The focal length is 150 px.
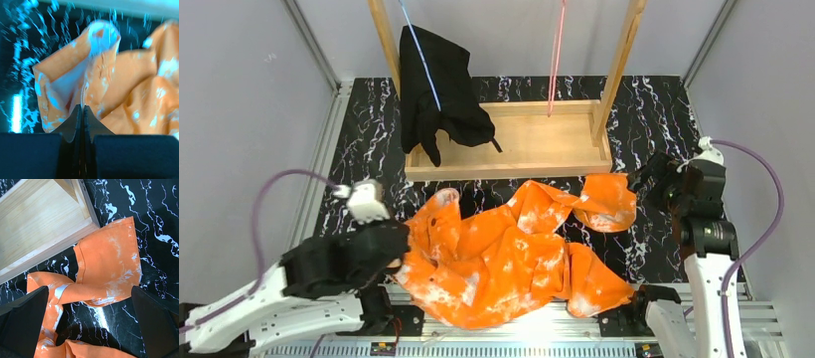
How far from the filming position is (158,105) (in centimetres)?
35.7

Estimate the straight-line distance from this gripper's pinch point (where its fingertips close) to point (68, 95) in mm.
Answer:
109

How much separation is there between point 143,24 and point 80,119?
0.377 m

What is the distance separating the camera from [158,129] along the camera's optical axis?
35.7 cm

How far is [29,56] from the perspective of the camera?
0.304 meters

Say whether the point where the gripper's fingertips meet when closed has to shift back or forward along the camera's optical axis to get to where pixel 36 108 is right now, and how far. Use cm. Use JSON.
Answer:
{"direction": "forward", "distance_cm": 15.1}

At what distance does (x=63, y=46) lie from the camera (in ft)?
1.064

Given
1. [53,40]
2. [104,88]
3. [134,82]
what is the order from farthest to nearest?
[134,82]
[53,40]
[104,88]

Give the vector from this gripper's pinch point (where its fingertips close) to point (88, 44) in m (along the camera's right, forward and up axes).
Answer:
(0.004, 0.116, 0.102)

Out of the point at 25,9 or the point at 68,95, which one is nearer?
the point at 68,95

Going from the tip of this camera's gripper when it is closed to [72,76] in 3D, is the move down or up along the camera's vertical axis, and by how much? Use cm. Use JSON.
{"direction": "up", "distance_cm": 4.4}

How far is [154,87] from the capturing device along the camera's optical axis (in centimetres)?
33.1

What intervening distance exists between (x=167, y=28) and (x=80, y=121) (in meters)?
0.387

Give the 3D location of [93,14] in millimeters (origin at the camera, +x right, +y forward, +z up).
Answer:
(8, 351, 180)

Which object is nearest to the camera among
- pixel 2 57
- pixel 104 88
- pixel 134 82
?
pixel 104 88

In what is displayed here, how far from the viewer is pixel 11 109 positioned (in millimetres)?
286

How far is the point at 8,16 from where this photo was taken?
0.298 metres

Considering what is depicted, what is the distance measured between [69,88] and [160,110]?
0.248m

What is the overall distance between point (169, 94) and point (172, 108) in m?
0.041

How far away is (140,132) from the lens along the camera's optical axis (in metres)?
0.309

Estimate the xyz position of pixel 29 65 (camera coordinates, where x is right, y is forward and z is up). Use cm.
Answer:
(-12.6, 30.3, 5.1)

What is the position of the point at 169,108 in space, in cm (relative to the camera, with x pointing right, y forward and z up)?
(20.1, 36.8, -4.8)

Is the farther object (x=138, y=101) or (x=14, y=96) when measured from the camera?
(x=138, y=101)

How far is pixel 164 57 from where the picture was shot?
35.9cm

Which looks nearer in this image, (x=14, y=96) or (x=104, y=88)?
(x=104, y=88)

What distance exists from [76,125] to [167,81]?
311mm

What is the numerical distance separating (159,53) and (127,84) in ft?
0.384
